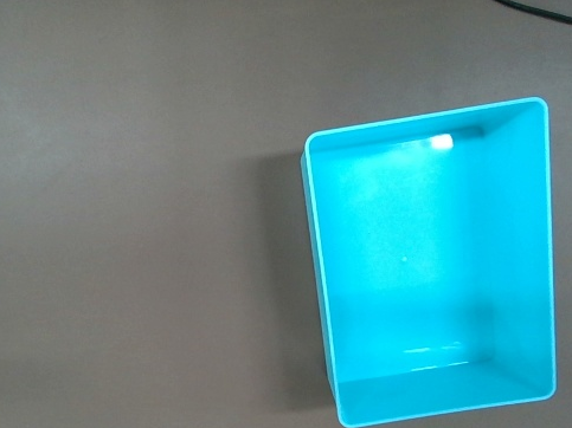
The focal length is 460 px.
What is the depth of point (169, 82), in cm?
54.1
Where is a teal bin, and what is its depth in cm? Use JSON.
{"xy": [430, 221], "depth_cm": 56.6}
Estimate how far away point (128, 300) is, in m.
0.587
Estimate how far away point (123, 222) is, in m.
0.570
